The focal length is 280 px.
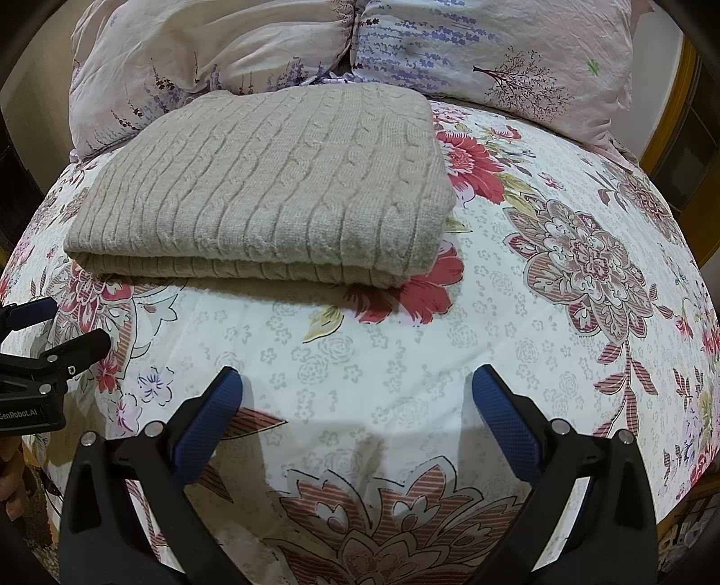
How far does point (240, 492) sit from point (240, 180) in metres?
0.14

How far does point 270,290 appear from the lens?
5.24 inches

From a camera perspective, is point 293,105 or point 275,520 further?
point 293,105

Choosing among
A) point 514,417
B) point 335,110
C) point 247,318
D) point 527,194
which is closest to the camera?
point 514,417

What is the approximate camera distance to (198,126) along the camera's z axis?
0.14 m

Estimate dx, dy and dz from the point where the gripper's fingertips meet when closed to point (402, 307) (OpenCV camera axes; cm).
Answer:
(1.9, -3.0, 0.1)

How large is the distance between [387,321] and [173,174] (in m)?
0.15

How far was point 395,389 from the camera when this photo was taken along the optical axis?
110 mm

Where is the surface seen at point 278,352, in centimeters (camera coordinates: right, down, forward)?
(-3.7, 2.6, 11.7)

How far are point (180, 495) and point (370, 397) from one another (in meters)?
0.08

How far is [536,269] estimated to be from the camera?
14.6 cm

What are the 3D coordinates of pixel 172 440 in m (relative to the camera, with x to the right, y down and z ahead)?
(-0.055, 0.043, 0.058)

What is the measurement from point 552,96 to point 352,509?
43.5 centimetres

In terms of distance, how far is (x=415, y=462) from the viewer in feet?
0.31

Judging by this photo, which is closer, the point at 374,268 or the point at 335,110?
the point at 374,268

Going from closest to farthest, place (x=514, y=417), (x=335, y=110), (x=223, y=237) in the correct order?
1. (x=514, y=417)
2. (x=223, y=237)
3. (x=335, y=110)

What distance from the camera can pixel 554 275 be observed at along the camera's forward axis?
0.14m

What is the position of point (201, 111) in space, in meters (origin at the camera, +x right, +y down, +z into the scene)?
(-0.130, -0.150, 0.161)

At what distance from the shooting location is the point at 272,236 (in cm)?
9.8

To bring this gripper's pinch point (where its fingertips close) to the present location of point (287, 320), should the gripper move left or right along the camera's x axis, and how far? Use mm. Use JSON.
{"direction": "left", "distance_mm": 35}

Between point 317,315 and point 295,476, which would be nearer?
point 295,476

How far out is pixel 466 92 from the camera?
251mm

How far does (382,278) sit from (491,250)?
79 mm

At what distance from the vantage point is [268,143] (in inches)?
5.13

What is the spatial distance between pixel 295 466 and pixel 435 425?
0.196 feet

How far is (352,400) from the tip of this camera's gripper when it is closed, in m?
0.02

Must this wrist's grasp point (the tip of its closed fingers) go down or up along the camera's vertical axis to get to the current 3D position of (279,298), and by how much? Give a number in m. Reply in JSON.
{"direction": "up", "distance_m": 0.035}
